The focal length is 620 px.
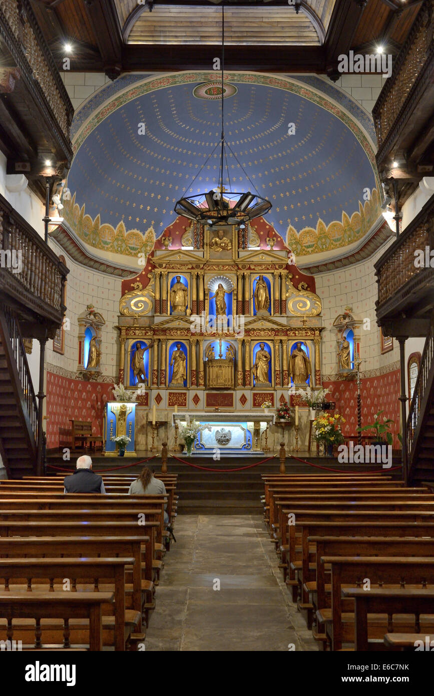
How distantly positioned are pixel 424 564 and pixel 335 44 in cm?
1504

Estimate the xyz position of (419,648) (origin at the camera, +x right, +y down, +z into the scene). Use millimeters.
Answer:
(931, 1384, 2832)

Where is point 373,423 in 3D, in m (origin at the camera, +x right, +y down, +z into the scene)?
(4.58, 2.20, 17.97)

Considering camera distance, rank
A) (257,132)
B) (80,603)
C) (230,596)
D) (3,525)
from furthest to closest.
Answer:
(257,132), (230,596), (3,525), (80,603)

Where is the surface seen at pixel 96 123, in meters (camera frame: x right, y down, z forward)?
(-3.39, -6.31, 17.30)

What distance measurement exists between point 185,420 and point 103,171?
8.24 meters

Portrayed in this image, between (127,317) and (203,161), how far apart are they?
5981 mm

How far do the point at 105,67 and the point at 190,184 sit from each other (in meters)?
5.93

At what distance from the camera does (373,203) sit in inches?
714

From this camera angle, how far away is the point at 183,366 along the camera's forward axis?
20.6 m

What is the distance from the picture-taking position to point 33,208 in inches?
544

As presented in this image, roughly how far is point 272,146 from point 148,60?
542 cm

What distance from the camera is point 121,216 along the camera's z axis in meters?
21.1

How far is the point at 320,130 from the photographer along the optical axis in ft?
61.4

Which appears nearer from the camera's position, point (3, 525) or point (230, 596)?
point (3, 525)

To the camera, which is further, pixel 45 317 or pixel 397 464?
pixel 397 464

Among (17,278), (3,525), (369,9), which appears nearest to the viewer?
(3,525)

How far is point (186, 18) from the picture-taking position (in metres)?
16.6

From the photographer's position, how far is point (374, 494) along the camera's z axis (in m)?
8.07

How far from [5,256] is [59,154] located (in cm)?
434

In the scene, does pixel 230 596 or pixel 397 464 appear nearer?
pixel 230 596

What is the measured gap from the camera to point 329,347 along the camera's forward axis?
20828mm

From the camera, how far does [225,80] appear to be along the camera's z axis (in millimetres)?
17578
